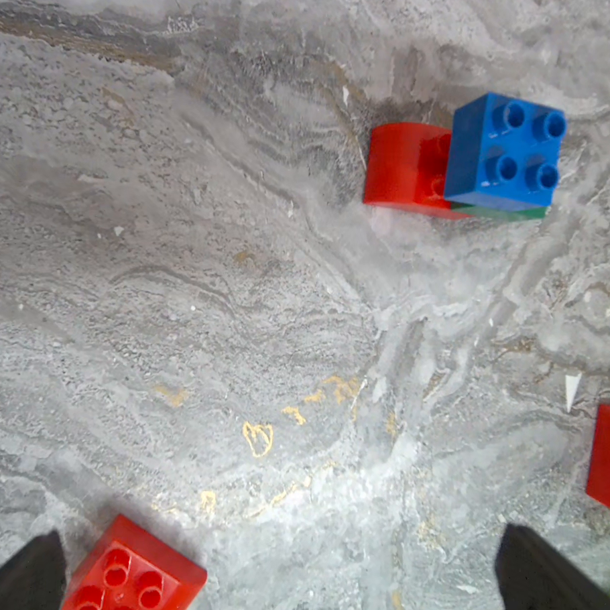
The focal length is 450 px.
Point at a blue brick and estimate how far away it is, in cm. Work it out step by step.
Position in the image: (505, 146)
Endpoints: (451, 144), (558, 161)
Apparent size = sqrt((558 - 451)^2 + (161 - 144)^2) = 108 px
Actual size: about 3.6 cm
Depth = focal length * actual size / apparent size = 450 * 3.6 / 108 = 15.0 cm
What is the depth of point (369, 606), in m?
0.217
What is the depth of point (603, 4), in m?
0.222
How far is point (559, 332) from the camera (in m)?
0.231
